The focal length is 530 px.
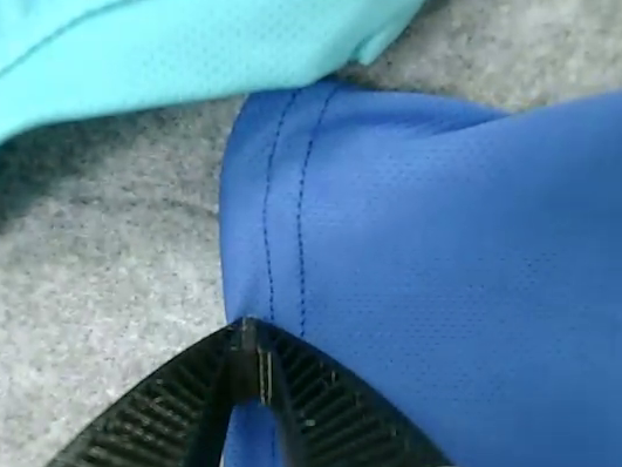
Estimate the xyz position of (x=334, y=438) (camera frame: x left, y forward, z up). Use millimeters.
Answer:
(-4, 87, -33)

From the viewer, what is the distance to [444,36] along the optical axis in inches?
4.69

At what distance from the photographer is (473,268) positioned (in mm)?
116

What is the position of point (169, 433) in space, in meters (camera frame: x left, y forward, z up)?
(0.024, 0.087, -0.033)

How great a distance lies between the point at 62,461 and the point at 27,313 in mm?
56

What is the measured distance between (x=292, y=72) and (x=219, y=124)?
0.120 ft

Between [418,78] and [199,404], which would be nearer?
[199,404]

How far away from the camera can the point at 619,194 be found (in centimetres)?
11.3

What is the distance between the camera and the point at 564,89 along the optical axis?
118 millimetres

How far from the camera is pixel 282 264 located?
117 mm

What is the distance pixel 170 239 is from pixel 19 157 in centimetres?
4.1

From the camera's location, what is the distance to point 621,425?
0.12 m

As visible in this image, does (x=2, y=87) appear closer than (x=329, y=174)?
Yes

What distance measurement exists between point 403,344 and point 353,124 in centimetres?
4.9

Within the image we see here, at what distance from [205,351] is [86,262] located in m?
0.04

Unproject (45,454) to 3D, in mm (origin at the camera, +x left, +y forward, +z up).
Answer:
(65, 126, -54)

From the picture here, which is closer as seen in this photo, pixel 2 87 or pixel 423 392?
pixel 2 87

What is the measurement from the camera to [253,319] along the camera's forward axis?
11.8 cm

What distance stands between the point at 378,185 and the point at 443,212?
0.01m

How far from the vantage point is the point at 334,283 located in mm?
117

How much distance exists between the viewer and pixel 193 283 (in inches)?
4.84
